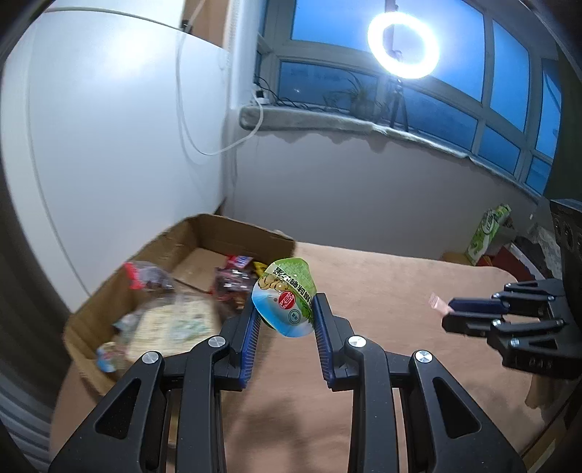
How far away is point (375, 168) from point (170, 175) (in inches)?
24.13

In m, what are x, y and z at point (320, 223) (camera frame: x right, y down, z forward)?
(0.125, -0.069, 0.823)

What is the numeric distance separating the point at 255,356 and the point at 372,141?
68.2cm

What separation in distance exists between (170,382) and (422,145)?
0.833 meters

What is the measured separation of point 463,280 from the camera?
0.333m

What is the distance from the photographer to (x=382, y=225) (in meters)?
0.800

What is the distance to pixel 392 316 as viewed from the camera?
0.879ft

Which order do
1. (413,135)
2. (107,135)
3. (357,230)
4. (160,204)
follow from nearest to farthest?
(107,135) < (160,204) < (413,135) < (357,230)

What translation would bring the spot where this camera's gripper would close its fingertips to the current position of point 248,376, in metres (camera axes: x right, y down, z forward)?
(-0.014, 0.016, -0.057)

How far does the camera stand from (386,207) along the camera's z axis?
2.481 feet

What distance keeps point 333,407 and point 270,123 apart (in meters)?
0.707

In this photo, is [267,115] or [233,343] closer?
[233,343]

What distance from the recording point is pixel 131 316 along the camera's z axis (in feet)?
0.672

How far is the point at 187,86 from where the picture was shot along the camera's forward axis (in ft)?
1.164

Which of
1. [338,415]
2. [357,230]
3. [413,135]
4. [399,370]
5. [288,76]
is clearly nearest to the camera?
[399,370]

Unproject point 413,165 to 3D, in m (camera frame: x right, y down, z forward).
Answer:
(0.439, -0.266, 0.653)

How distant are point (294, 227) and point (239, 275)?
62.1 centimetres

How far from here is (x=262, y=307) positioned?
10.3 centimetres

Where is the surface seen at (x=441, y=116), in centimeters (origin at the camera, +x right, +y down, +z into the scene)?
(108.1, -87.6, 109.9)

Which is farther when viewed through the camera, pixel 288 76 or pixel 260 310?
pixel 288 76

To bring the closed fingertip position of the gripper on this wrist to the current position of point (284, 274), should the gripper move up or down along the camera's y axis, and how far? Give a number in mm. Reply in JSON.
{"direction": "up", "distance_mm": 18}

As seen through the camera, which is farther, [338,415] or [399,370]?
[338,415]

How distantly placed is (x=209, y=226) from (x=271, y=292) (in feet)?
0.787

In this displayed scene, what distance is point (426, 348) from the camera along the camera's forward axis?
224 millimetres

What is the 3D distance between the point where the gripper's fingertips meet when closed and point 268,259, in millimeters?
179

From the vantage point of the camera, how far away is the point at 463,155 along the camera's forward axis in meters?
0.588

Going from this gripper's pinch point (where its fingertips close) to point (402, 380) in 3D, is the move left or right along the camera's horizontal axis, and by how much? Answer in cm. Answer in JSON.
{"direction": "right", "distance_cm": 4.2}
